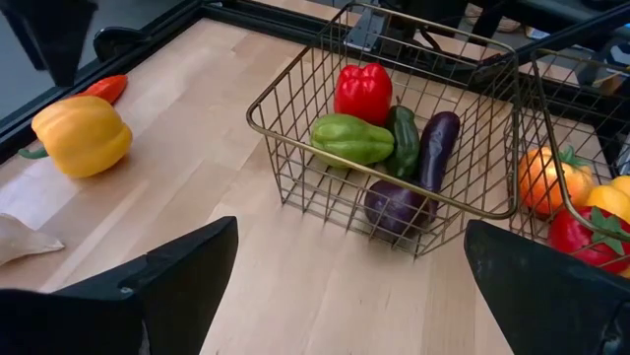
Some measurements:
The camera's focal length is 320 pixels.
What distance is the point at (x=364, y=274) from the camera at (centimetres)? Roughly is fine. 31 centimetres
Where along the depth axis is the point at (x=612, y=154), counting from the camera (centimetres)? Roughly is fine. 45 centimetres
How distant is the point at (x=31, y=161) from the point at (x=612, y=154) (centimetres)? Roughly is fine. 75 centimetres
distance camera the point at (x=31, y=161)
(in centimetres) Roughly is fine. 35 centimetres
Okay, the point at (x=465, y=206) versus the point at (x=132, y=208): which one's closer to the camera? The point at (x=465, y=206)
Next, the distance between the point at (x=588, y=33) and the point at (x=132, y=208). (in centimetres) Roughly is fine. 62 centimetres
